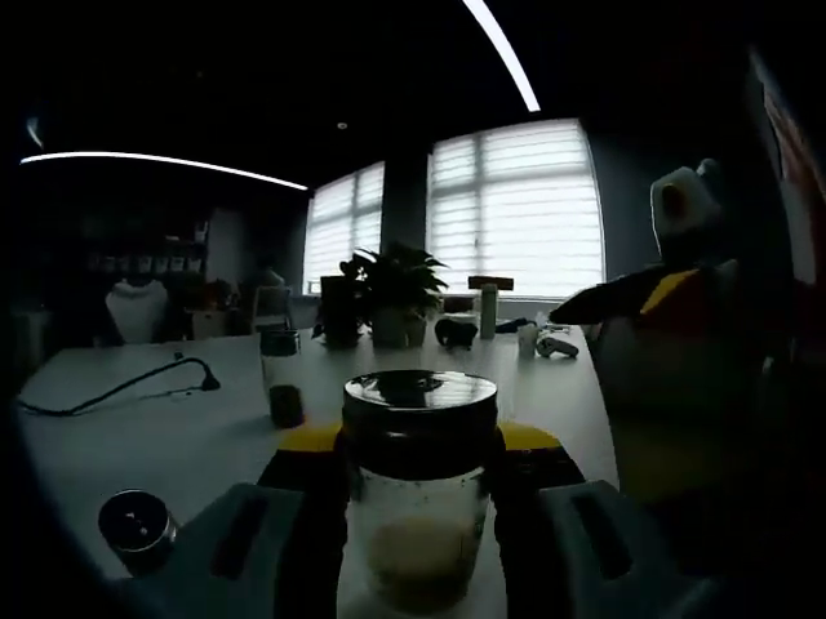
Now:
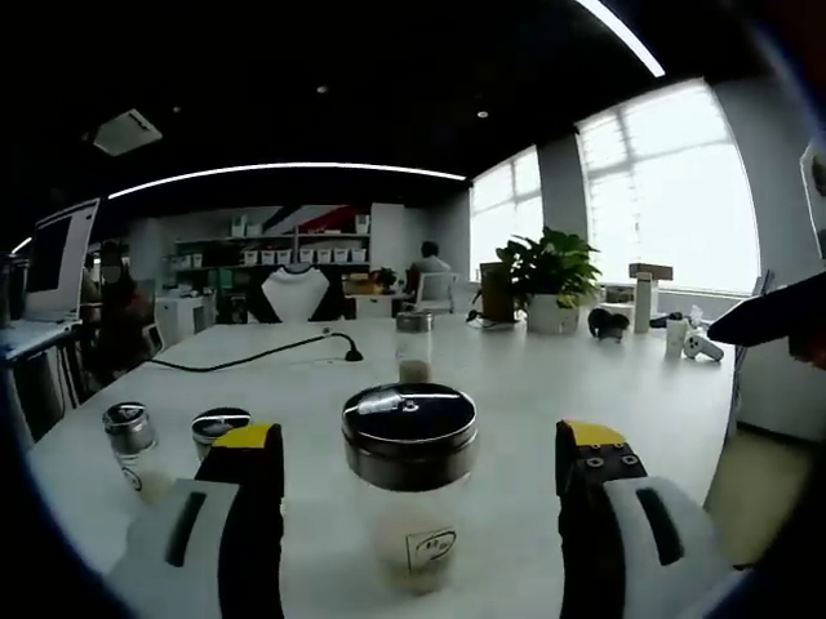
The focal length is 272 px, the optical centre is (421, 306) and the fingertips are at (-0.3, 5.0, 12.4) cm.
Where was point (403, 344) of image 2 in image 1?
[270, 369]
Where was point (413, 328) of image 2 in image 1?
[277, 349]
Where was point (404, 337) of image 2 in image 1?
[272, 360]
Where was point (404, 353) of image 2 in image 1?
[272, 379]
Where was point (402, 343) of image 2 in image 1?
[268, 367]
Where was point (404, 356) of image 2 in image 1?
[273, 381]
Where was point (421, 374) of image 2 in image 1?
[289, 399]
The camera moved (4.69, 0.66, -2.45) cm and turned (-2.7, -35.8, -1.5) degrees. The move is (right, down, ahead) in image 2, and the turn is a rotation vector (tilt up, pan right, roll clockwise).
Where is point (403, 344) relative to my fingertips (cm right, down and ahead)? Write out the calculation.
Match in image 1: (270, 369)
Lens distortion: too large to triangulate
Estimated depth: about 38.1 cm
Right of the camera = (x - centre x) * depth / focal length = (403 - 421) * 38.1 / 272 = -2.5 cm
Down from the camera = (y - centre y) * depth / focal length = (344 - 306) * 38.1 / 272 = 5.3 cm
From the fingertips = (right, down, depth) - fingertips = (-2.5, 5.3, 38.1) - (-0.3, 5.0, 12.4) = (-2.2, 0.3, 25.7) cm
Would the fingertips close on that exact spot? no
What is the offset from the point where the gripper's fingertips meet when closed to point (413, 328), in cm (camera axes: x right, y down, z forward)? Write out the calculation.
Match in image 1: (277, 349)
Lens distortion: too large to triangulate
Estimated depth: about 37.3 cm
Right of the camera = (x - centre x) * depth / focal length = (413 - 421) * 37.3 / 272 = -1.1 cm
Down from the camera = (y - centre y) * depth / focal length = (328 - 306) * 37.3 / 272 = 3.0 cm
From the fingertips = (right, down, depth) - fingertips = (-1.1, 3.0, 37.3) - (-0.3, 5.0, 12.4) = (-0.8, -2.0, 24.9) cm
Would the fingertips close on that exact spot? no
